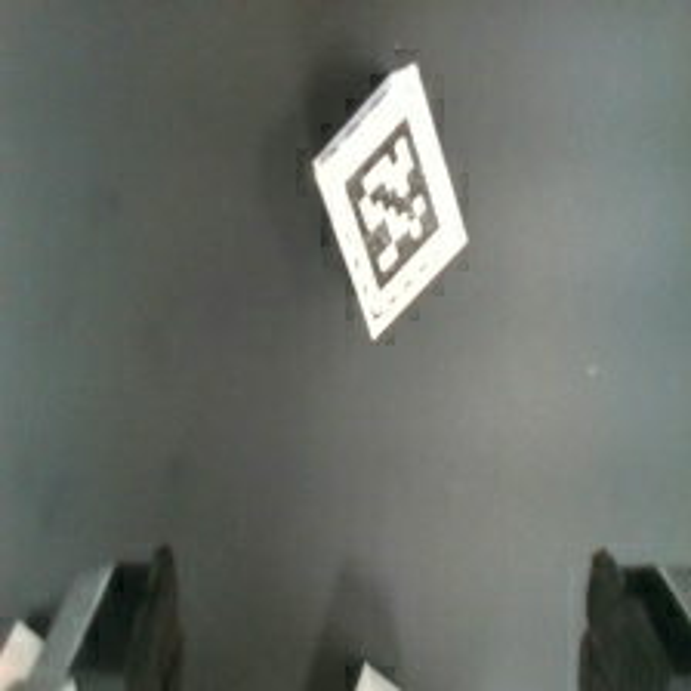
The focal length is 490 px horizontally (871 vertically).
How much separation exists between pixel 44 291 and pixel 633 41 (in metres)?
0.198

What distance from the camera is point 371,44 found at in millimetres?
154

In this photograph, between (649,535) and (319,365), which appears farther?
(649,535)

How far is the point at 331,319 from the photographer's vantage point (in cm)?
16.6

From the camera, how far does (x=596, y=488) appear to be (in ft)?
0.611

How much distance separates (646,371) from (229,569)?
158 millimetres

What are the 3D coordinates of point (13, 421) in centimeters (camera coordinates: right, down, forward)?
(-11.0, 1.5, 15.9)

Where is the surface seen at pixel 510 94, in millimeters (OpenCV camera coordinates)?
(53, -46, 161)

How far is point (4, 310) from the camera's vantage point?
154mm

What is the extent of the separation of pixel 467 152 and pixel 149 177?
102 millimetres

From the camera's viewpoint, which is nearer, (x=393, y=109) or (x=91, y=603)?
(x=91, y=603)

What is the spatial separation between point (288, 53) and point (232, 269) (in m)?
0.043

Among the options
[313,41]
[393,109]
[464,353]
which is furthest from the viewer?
[464,353]

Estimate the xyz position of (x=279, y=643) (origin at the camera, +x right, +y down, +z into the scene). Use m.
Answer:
(-0.026, 0.063, 0.181)

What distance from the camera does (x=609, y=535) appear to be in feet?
0.622

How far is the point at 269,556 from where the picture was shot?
176 millimetres

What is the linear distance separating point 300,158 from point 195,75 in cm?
3.5

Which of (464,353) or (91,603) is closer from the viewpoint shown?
(91,603)

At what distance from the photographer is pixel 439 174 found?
133 mm

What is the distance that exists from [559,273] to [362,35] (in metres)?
0.083

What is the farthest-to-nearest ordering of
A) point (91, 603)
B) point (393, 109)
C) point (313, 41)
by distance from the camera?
point (313, 41) → point (393, 109) → point (91, 603)

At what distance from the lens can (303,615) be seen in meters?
0.181

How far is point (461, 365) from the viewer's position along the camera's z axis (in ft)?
0.568
